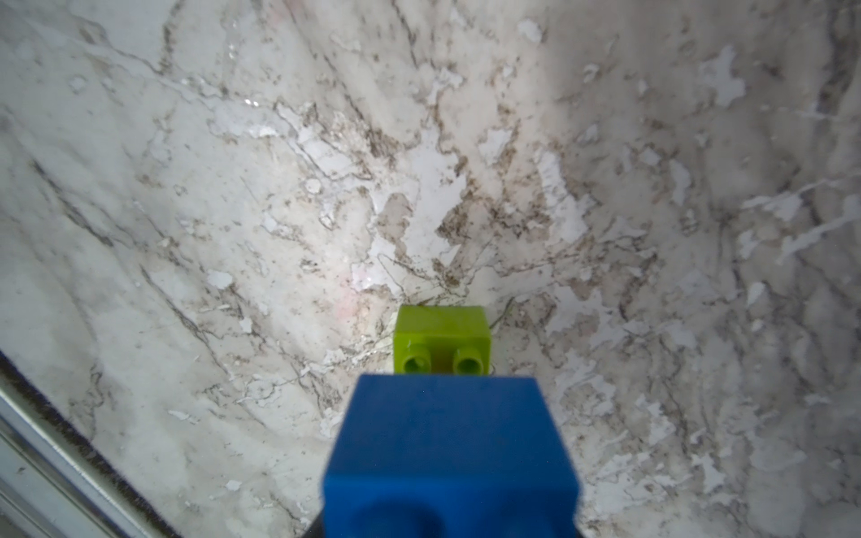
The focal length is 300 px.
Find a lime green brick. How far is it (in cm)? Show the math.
Location: (442, 333)
Opposite edges: (393, 339), (491, 341)
Apparent size = √((491 − 393)² + (341 − 339)²) = 98 px
Real size ≈ 3.1 cm
Distance = focal length × real size / apparent size = 300 × 3.1 / 98 = 9.5 cm
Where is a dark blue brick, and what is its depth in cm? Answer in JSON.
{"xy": [450, 456], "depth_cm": 5.7}
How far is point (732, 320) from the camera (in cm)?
11.4
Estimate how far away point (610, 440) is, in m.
0.135
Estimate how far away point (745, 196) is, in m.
0.099
